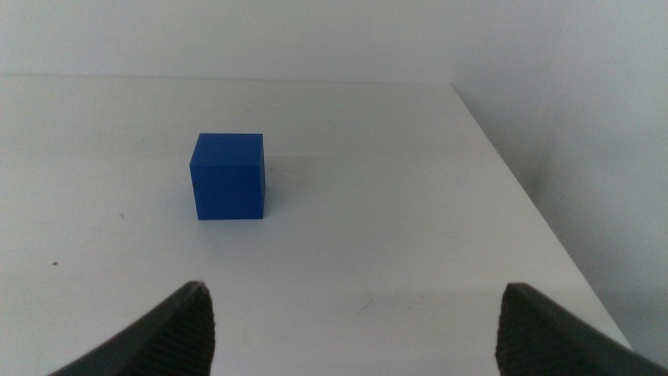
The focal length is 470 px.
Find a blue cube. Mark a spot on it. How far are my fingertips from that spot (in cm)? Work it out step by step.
Where the fingertips would meet: at (360, 312), depth ≈ 11.9 cm
Blue cube: at (228, 155), depth ≈ 36.5 cm
Ahead = object depth - fingertip depth = 36.5 - 11.9 = 24.6 cm
Right of the fingertips ≈ -8.9 cm
Down from the fingertips ≈ -5.6 cm
Distance = sqrt(ahead^2 + right^2 + down^2) = sqrt(24.6^2 + (-8.9)^2 + (-5.6)^2) = 26.8 cm
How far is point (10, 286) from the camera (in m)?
0.31
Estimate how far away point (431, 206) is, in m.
0.41
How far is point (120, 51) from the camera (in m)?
0.60
